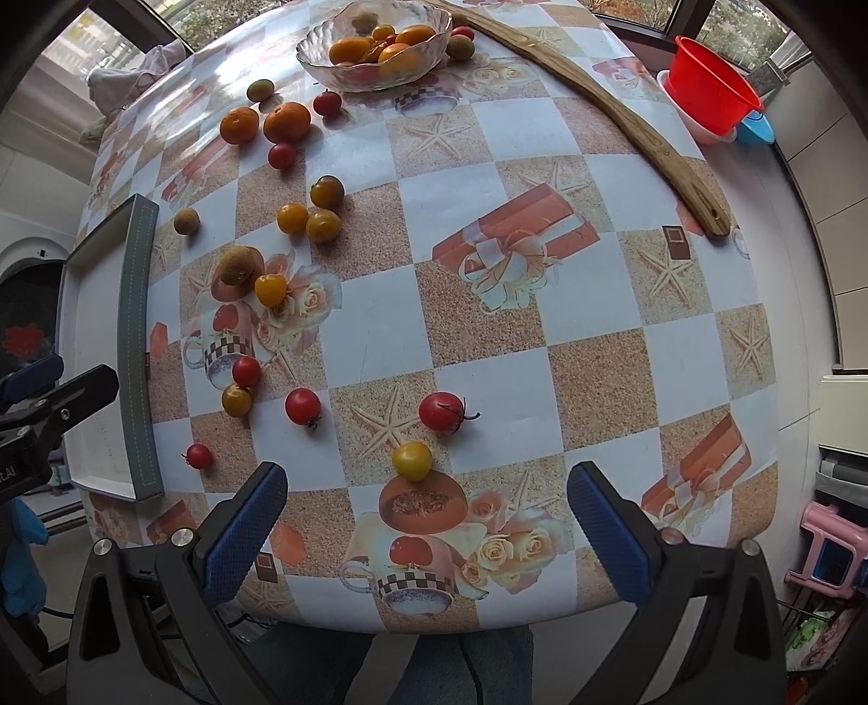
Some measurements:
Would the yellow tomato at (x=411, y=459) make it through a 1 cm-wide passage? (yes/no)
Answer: No
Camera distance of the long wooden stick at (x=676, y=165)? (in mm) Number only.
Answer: 156
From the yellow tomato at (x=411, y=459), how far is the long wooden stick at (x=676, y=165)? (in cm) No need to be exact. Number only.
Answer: 28
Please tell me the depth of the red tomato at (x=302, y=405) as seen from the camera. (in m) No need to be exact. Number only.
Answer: 0.18
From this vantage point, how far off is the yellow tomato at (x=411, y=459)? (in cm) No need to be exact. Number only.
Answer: 17
